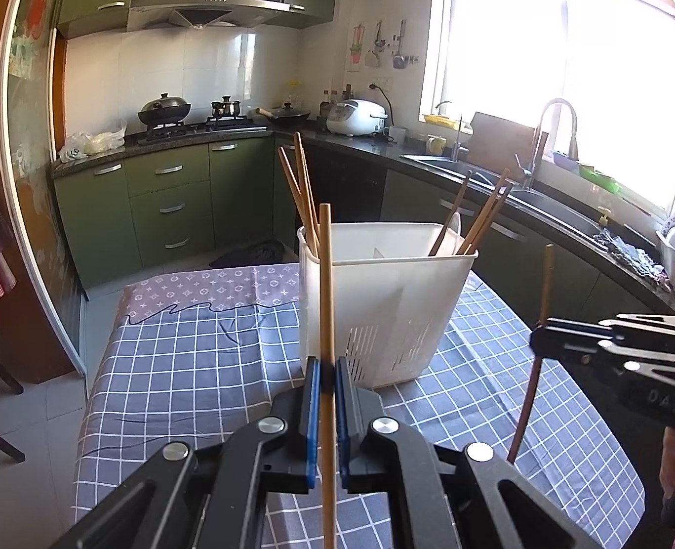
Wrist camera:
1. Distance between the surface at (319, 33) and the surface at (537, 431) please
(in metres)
2.47 metres.
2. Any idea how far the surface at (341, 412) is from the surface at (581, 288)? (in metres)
0.84 metres.
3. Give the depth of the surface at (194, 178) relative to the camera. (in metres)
1.47 metres.
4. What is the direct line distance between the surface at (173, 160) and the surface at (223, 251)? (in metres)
0.69 metres.
